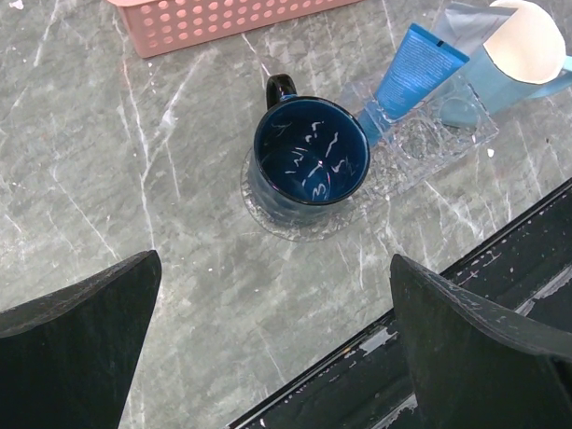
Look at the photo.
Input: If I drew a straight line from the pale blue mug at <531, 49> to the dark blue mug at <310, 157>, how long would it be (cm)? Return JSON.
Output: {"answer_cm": 22.5}
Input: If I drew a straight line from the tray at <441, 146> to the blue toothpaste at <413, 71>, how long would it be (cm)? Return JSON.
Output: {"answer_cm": 14.8}
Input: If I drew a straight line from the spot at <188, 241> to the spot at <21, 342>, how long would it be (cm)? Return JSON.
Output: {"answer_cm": 28.6}
